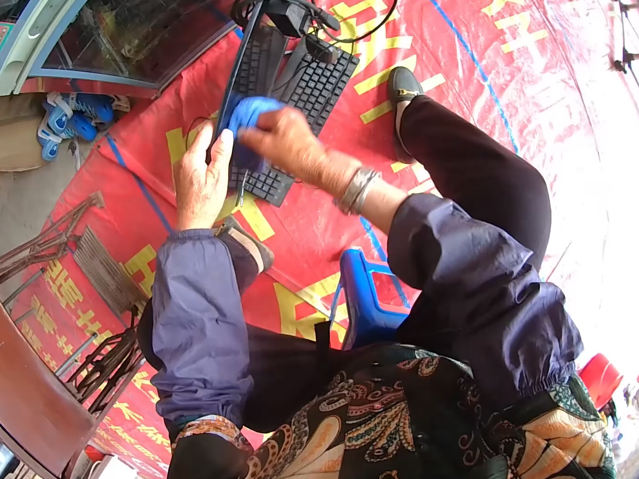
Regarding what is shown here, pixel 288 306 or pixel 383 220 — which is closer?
pixel 383 220

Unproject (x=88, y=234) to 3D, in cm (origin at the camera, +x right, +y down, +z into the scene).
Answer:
(-77.9, -1.7, 71.7)

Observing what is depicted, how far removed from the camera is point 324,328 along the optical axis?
0.410 m

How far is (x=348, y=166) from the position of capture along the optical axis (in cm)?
28.3

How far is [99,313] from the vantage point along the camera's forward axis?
3.113 feet

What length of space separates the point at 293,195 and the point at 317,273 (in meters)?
0.230

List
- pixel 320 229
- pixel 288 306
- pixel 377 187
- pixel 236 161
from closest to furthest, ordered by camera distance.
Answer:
1. pixel 377 187
2. pixel 236 161
3. pixel 320 229
4. pixel 288 306

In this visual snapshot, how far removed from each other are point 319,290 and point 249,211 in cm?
30.0

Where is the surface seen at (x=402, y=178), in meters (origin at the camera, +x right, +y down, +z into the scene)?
(0.218, -0.157, 0.698)

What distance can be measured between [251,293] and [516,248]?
28.69 inches

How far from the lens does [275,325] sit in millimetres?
847

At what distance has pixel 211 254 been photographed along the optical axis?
0.923ft

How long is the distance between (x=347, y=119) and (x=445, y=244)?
527 mm

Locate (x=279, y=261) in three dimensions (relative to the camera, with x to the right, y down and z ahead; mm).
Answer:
(-112, 62, 788)

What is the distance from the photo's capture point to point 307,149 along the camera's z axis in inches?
11.41

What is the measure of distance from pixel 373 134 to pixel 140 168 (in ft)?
2.174

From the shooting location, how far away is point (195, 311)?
27.0cm

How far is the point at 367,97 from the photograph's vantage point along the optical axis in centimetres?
63.1

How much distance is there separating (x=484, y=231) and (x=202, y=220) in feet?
0.917

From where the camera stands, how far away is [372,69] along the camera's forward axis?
0.602 m

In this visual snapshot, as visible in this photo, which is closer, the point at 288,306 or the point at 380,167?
the point at 380,167

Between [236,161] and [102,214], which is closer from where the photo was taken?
[236,161]

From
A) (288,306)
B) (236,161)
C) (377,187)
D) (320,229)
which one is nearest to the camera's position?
(377,187)
